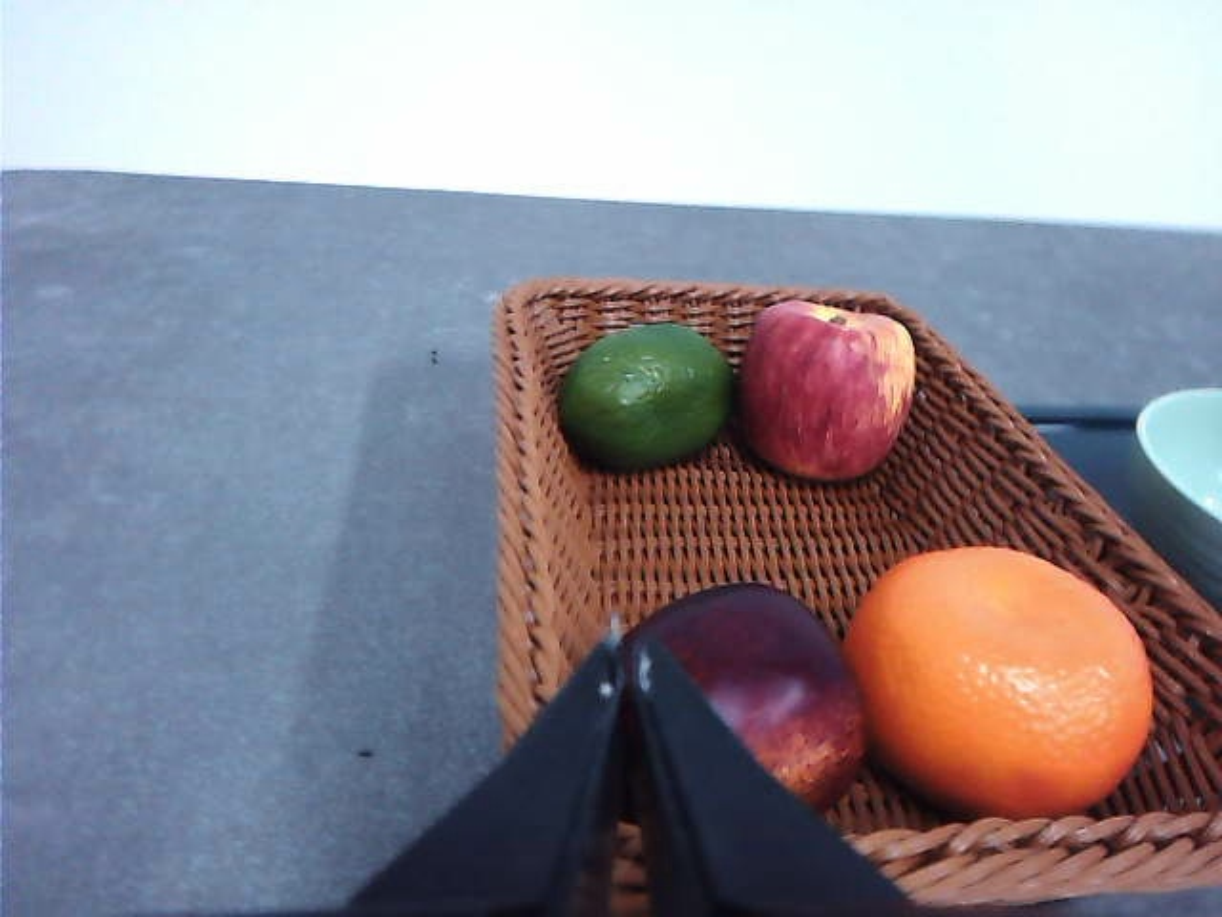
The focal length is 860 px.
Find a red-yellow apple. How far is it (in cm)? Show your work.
Pixel: (829, 373)
Edge pixels: (741, 377), (907, 408)
Size in the image = √((907 − 741)² + (408 − 377)²) = 169 px
True size ≈ 6.7 cm
Distance = focal length × true size / size in the image = 860 × 6.7 / 169 = 34.1 cm
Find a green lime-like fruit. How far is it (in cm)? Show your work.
Pixel: (646, 392)
Edge pixels: (560, 417), (732, 374)
Size in the image = √((732 − 560)² + (417 − 374)²) = 177 px
True size ≈ 7.4 cm
Distance = focal length × true size / size in the image = 860 × 7.4 / 177 = 36.0 cm
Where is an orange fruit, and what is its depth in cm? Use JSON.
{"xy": [1003, 677], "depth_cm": 21.1}
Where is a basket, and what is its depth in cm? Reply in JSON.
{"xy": [596, 543], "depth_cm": 32.4}
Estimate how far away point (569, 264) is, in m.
0.595
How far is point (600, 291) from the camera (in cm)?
39.9
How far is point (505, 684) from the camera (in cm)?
19.7
